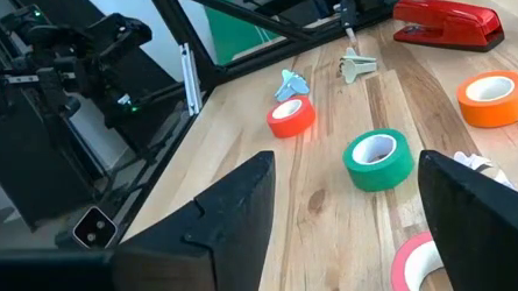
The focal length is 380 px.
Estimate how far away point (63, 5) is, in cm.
269.7
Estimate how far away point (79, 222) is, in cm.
40.4
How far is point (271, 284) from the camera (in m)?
0.30
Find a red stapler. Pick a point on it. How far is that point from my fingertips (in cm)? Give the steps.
Where the fingertips would meet: pixel (353, 164), depth ≈ 10.9 cm
Red stapler: pixel (451, 25), depth ≈ 49.7 cm
Forward = object depth - fingertip depth = 49.7 - 10.9 = 38.8 cm
Right of the fingertips ≈ 16.8 cm
Down from the fingertips ≈ -11.9 cm
Total distance = √(forward² + right² + down²) = √(38.8² + 16.8² + (-11.9)²) = 43.9 cm
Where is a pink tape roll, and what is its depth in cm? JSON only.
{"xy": [417, 262], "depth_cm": 23.9}
